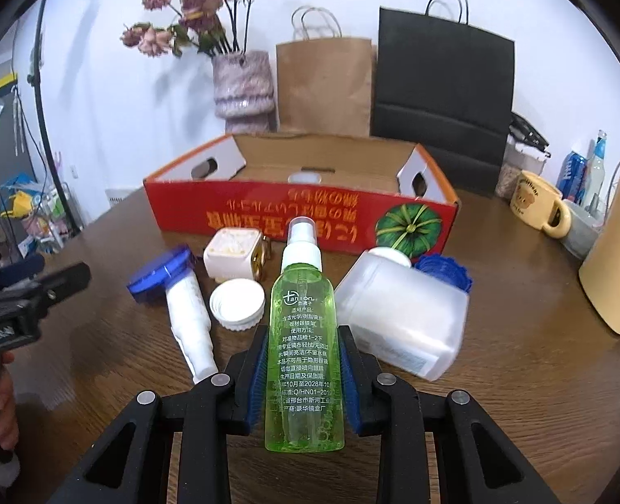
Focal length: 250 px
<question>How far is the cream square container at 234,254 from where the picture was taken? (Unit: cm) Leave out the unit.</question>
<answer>18.7</answer>
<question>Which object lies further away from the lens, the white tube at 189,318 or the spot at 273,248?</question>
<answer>spot at 273,248</answer>
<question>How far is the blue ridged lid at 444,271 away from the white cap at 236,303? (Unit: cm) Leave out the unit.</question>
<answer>16.9</answer>
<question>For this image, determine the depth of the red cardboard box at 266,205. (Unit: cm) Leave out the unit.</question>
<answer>21.9</answer>
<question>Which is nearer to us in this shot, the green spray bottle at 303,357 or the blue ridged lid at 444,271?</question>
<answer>green spray bottle</answer>
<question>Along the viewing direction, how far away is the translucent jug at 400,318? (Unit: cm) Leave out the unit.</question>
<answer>13.3</answer>
